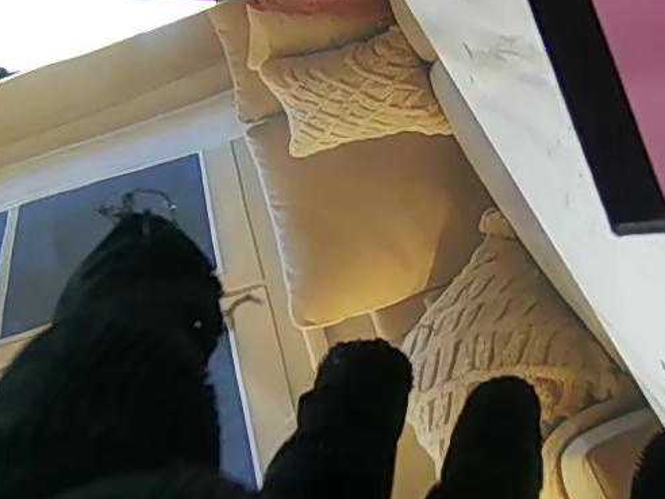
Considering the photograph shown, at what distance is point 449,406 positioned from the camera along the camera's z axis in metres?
0.551

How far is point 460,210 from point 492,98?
7.63 inches

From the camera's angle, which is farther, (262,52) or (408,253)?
(262,52)

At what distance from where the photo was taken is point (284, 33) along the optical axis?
97.8cm

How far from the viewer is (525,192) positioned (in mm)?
526

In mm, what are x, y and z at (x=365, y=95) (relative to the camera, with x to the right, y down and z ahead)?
(42, -181, 877)

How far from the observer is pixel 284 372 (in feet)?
2.005

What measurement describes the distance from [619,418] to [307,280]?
294mm

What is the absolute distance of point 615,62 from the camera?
0.168m

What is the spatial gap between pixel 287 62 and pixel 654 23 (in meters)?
0.816

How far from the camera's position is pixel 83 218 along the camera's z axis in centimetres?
81.2

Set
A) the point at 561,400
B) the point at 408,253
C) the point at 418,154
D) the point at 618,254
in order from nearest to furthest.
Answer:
the point at 618,254 → the point at 561,400 → the point at 408,253 → the point at 418,154

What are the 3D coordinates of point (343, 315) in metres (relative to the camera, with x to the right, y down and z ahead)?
(0.012, 0.057, 0.634)

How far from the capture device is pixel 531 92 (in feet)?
1.435

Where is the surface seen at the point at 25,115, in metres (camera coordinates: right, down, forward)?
(-0.395, -0.172, 0.994)

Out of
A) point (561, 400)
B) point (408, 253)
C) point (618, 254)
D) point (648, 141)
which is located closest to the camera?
point (648, 141)

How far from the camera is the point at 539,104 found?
1.398ft

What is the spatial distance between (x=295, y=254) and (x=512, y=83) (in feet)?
0.977

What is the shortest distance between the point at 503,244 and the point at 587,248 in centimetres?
22.1

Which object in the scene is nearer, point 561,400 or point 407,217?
point 561,400

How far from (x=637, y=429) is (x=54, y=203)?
64.8cm

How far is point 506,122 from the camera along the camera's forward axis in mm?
512
